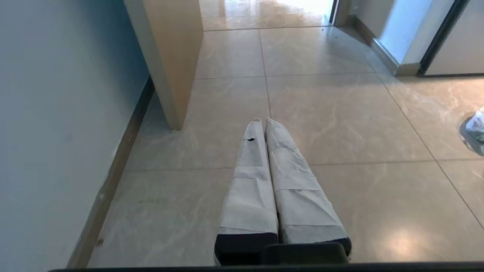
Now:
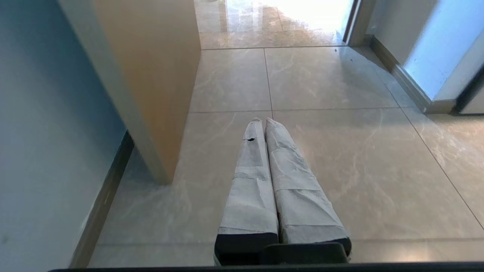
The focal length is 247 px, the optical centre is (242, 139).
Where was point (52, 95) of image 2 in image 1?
[94, 43]
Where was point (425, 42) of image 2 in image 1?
[394, 15]
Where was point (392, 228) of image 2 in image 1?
[360, 155]
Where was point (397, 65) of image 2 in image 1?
[374, 39]
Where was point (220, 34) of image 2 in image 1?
[219, 18]
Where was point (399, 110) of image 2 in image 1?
[373, 74]
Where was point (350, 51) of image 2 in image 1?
[335, 30]
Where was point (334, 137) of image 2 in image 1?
[317, 94]
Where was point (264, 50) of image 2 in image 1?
[259, 30]
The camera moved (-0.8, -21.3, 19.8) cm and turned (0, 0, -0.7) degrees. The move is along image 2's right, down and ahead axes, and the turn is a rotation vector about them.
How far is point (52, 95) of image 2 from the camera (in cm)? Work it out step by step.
Same point in image 1: (94, 43)
Lens distortion: small
Without the rotation = (94, 43) rotated by (0, 0, 0.7) degrees = (95, 41)
Disparity in y = 41 - 95 = -54 px
Pixels from centre = 41 - 139 = -98 px
Depth = (focal length · move down - pixels from centre · move ahead) / disparity = (247 · (-21.3) - (-98) · 19.8) / (-54) = (-5261.1 - (-1940.4)) / (-54) = -3320.7 / (-54) = 61.5 cm
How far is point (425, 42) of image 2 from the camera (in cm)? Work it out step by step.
Same point in image 1: (394, 15)
Lens distortion: small
Without the rotation = (394, 15) rotated by (0, 0, 0.7) degrees = (396, 17)
Disparity in x = 396 - 425 = -29 px
Pixels from centre = 396 - 242 = 154 px
Depth = (focal length · move right - pixels from centre · move ahead) / disparity = (247 · (-0.8) - 154 · 19.8) / (-29) = (-197.6 - 3049.2) / (-29) = -3246.8 / (-29) = 112.0 cm
